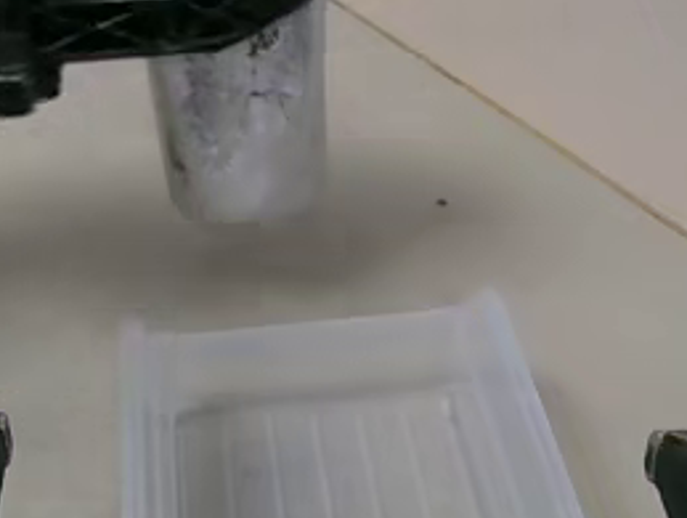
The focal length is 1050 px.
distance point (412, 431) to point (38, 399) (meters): 0.113
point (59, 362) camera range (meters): 0.322
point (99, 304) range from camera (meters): 0.342
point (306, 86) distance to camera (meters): 0.313
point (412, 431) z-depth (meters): 0.303
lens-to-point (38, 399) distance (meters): 0.310
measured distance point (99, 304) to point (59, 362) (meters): 0.028
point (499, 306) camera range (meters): 0.324
